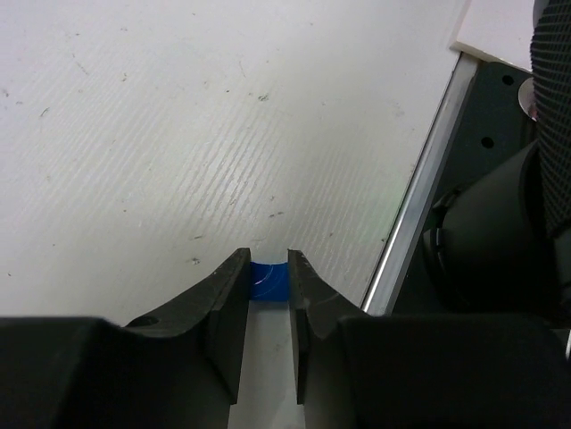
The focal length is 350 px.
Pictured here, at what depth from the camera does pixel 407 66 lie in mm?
182

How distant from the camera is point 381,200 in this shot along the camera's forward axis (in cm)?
16.1

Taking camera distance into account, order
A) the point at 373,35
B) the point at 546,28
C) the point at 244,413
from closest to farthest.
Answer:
the point at 546,28 < the point at 244,413 < the point at 373,35

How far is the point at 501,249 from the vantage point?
10.4cm

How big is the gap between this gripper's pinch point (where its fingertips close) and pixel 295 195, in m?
0.031

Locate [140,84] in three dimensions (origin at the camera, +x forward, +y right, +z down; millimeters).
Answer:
(173, -74, -68)

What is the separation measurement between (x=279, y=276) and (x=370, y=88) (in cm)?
10.7

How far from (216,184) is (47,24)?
0.129 m

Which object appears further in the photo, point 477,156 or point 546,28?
point 477,156

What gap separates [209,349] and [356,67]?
6.40 inches

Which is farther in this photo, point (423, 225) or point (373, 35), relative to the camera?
point (373, 35)

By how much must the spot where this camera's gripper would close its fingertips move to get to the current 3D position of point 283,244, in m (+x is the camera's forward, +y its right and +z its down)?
(0.005, 0.004, -0.005)

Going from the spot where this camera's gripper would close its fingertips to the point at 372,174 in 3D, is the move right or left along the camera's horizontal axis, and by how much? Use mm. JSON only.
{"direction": "right", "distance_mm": 46}

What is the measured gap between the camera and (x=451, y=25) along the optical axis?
19.1 cm

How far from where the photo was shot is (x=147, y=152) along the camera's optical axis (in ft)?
0.536

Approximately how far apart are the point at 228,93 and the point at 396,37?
0.096 meters

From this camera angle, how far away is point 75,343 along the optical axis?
3.2 centimetres

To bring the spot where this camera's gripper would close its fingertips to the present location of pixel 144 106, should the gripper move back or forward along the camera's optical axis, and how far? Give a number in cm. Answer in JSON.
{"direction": "forward", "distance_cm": 2.1}

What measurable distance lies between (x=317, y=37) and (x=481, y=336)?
18.7cm

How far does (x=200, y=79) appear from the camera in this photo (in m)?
0.176

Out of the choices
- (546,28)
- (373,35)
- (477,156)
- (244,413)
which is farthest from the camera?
(373,35)

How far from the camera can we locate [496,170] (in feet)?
0.377

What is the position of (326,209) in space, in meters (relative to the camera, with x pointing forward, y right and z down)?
(0.159, 0.018, -0.005)

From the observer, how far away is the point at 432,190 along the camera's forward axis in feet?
0.529

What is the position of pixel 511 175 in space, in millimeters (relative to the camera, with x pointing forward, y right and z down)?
(102, 66, -13)

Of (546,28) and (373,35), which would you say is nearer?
(546,28)
